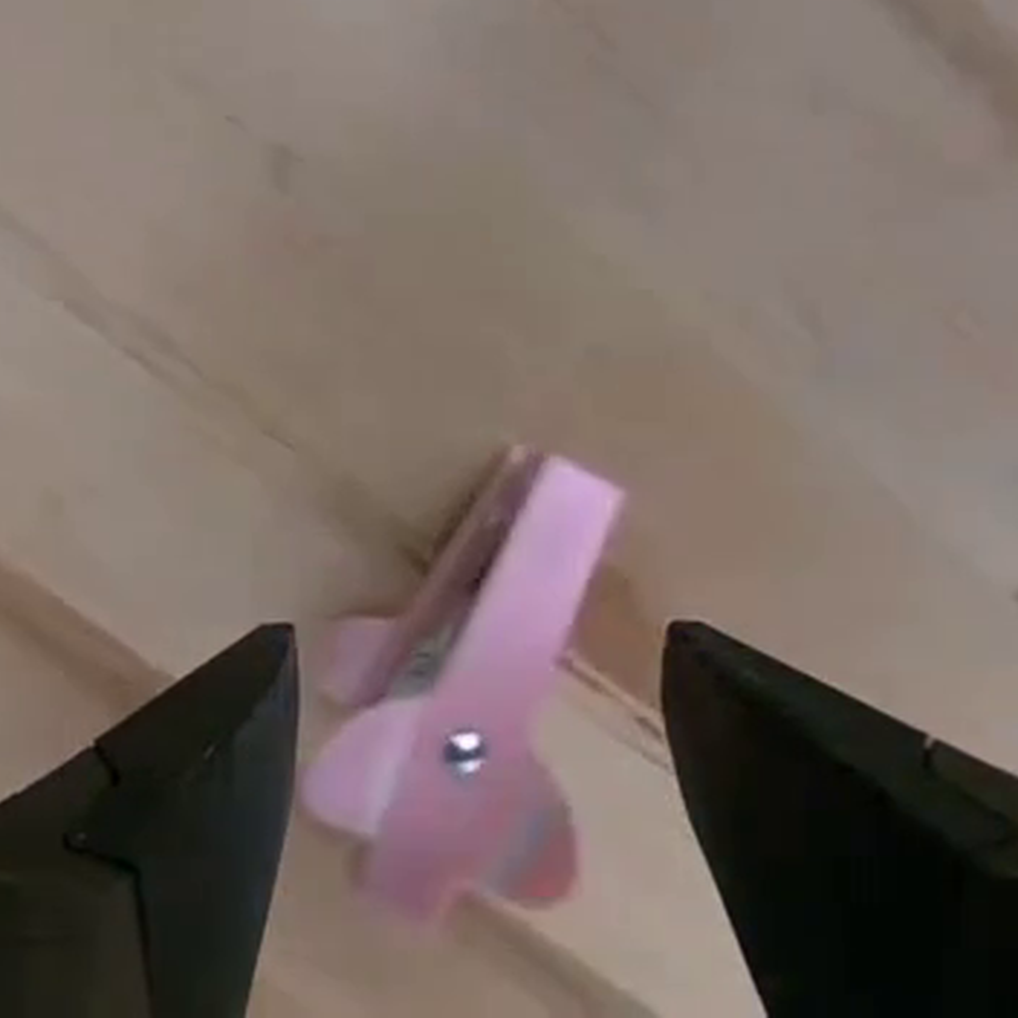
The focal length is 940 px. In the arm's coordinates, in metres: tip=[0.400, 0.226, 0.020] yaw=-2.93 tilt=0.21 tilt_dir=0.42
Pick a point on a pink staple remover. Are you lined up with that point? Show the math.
Pink staple remover: at (429, 782)
Spot straight below the gripper: (488, 659)
Offset right in the image ≈ -0.005 m
Offset up in the image ≈ -0.008 m
Image right, in the arm's axes = (cos(yaw), sin(yaw)) = (cos(-2.93), sin(-2.93)) = (-0.978, -0.210)
Image up, in the arm's axes = (-sin(yaw), cos(yaw)) = (0.210, -0.978)
Move = offset right × image right + offset up × image up = -0.005 × (-0.978, -0.210) + (-0.008) × (0.210, -0.978) = (0.003, 0.009) m
Goal = tip + move = (0.400, 0.226) + (0.003, 0.009) = (0.403, 0.235) m
Length of the move = √(0.003² + 0.009²) = 0.009 m
Lined up (within 0.02 m)? 0.009 < 0.02, so yes
